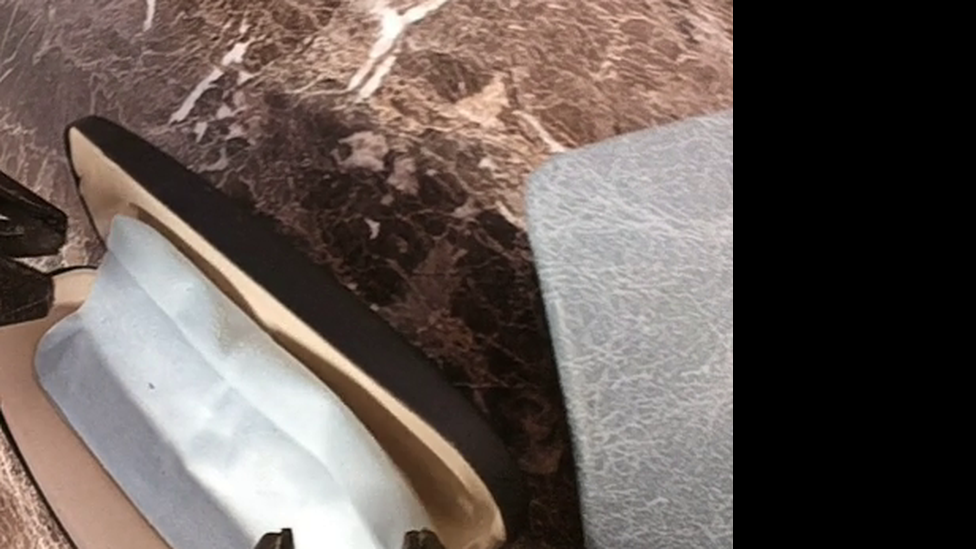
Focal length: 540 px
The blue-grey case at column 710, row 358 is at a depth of 8 cm.
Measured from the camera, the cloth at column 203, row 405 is 14 cm away.
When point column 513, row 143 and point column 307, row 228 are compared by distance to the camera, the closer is point column 513, row 143.
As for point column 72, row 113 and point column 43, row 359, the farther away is point column 72, row 113.
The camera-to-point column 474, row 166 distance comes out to 14 cm.
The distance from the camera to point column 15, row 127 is 23 cm.
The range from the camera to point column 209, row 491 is 13 cm.
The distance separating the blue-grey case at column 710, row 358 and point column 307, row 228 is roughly 11 cm.
